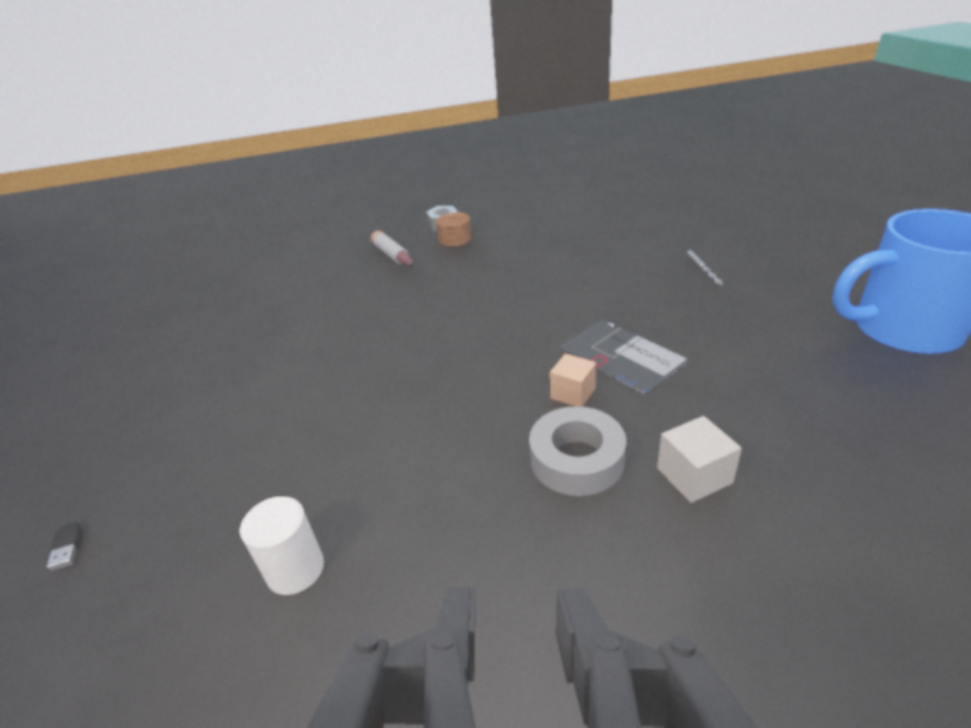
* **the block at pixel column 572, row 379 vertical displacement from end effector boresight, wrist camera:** 23mm up
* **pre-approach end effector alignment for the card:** 104mm to the right, then 34mm up
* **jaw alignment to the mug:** 294mm to the right, then 89mm up
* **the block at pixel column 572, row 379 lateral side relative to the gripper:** right
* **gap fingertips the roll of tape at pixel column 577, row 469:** 205mm
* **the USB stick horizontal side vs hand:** left
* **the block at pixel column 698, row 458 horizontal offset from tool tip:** 113mm to the right
